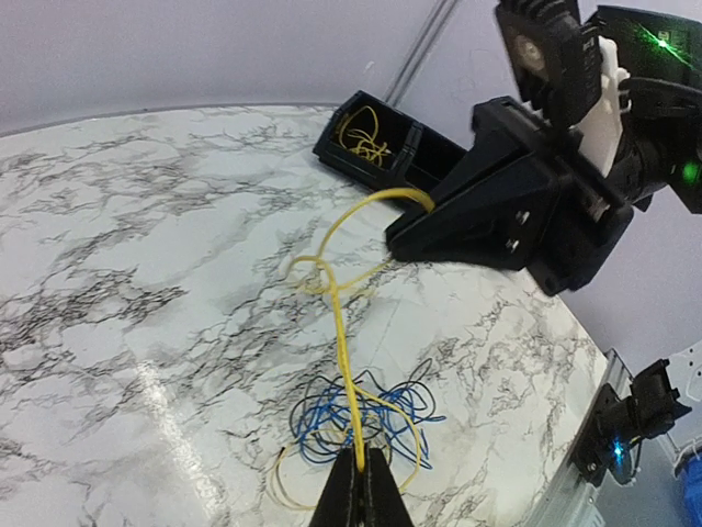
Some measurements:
<question>I'd like the distance from the camera to the black tray at (342,157). Reply in plain English.</question>
<answer>I'd say 50.9 cm.</answer>
<question>How far from the camera would you say the surface at (226,501) is? Reply in plain English.</question>
<answer>Roughly 22.6 cm.</answer>
<question>Work out whether the surface at (216,340) or the surface at (87,122) is the more distant one. Reply in plain English.</question>
<answer>The surface at (87,122), it's more distant.</answer>
<question>Looking at this photo, would you say the surface at (88,150) is nearer to the camera than the surface at (112,339)?</question>
<answer>No</answer>
<question>So which is further, the surface at (236,397) or the surface at (347,463)? Reply in plain English.</question>
<answer>The surface at (236,397), by depth.</answer>
